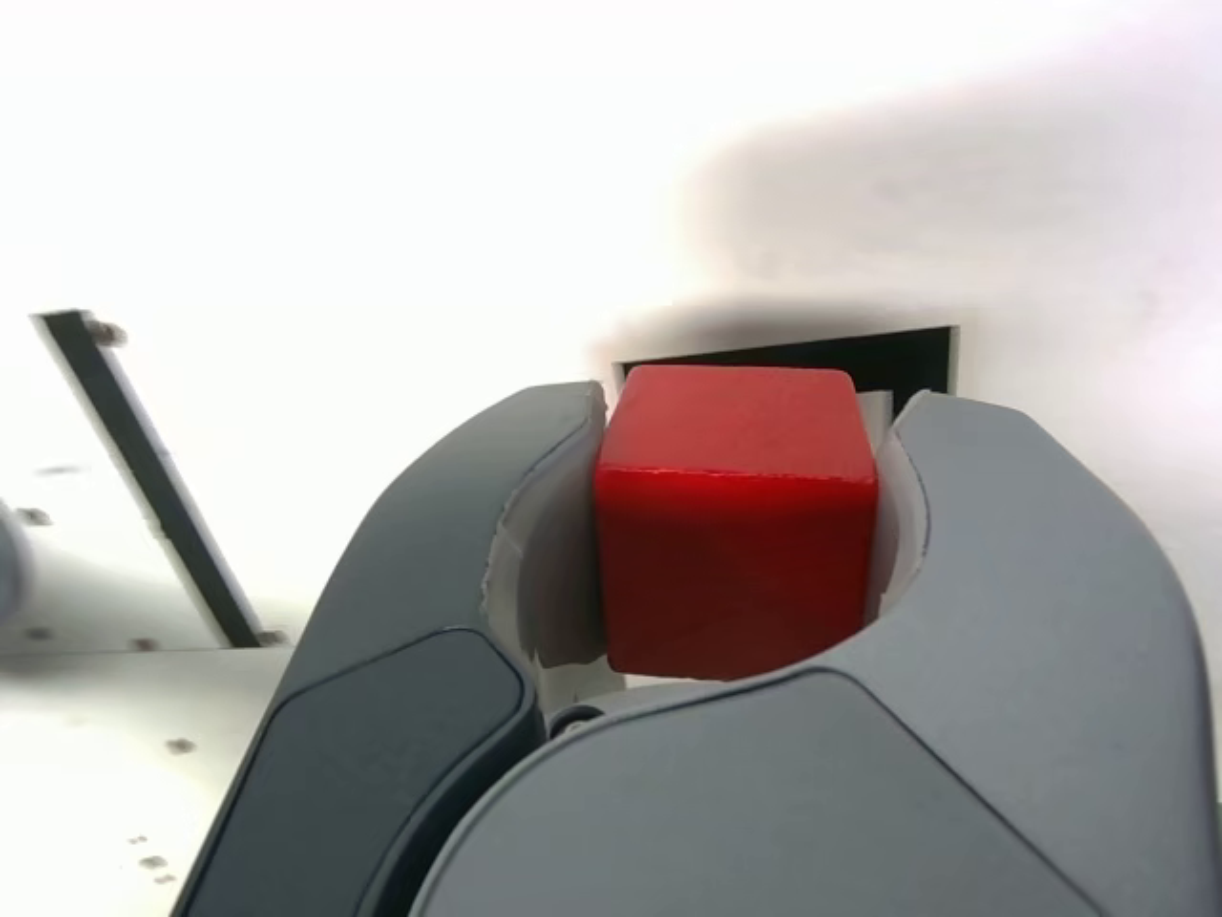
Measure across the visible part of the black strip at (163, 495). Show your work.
True span ≈ 14.8 cm
Opposite edges: (60, 312), (249, 647)
Span in the image = √((249 − 60)² + (647 − 312)²) = 385 px
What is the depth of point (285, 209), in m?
0.218
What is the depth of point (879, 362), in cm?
21.8
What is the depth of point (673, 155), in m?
0.197
